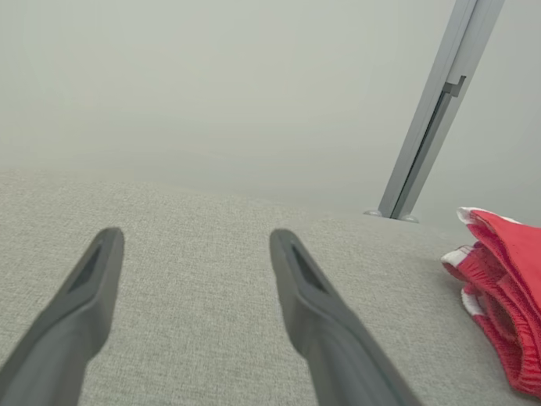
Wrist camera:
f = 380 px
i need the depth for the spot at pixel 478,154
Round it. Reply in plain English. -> The spot at pixel 478,154 lies at roughly 73 centimetres from the camera.
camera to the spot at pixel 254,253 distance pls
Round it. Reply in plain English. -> The spot at pixel 254,253 lies at roughly 33 centimetres from the camera.
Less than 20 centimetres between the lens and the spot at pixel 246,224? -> No
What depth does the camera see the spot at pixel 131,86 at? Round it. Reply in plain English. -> From where the picture was taken, the spot at pixel 131,86 is about 66 centimetres away.
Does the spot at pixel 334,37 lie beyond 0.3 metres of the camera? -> Yes
